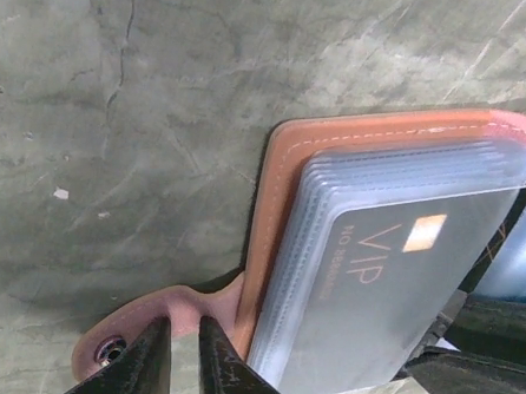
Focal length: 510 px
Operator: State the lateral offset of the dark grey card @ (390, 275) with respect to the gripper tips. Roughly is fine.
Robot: 2 inches to the right
